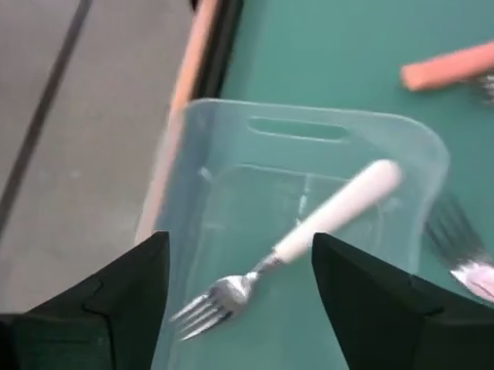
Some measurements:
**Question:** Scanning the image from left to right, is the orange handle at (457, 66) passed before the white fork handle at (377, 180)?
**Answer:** no

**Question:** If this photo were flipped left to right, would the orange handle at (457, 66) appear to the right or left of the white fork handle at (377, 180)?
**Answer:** left

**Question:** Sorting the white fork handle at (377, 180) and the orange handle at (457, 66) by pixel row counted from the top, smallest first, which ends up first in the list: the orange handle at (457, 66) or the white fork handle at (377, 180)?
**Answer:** the orange handle

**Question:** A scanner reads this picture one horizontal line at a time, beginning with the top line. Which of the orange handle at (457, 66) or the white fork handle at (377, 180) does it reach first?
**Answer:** the orange handle

